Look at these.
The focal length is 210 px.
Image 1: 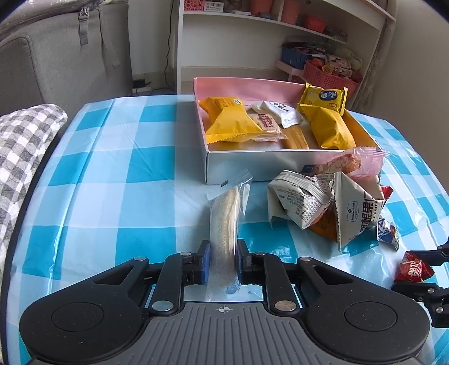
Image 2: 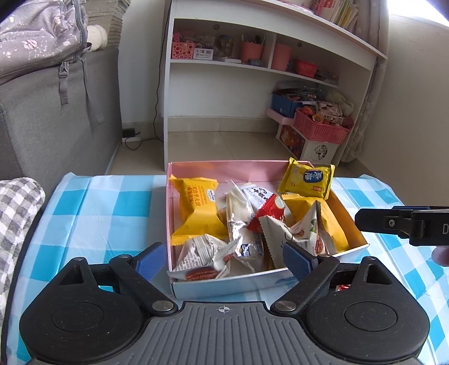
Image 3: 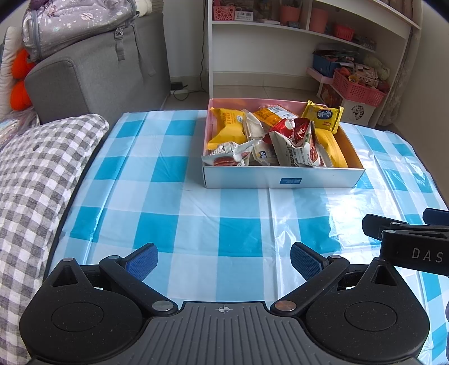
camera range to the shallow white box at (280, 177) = 0.29 metres
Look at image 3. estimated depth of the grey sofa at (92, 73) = 0.35 metres
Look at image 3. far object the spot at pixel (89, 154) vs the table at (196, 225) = the spot at pixel (89, 154)
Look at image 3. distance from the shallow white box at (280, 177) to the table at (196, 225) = 0.13 metres
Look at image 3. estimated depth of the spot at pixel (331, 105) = 1.06 metres
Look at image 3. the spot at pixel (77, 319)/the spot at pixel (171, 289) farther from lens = the spot at pixel (171, 289)
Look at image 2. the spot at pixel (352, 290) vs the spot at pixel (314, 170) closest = the spot at pixel (352, 290)
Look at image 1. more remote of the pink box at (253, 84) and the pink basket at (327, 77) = the pink basket
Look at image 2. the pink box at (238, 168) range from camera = 0.35 metres
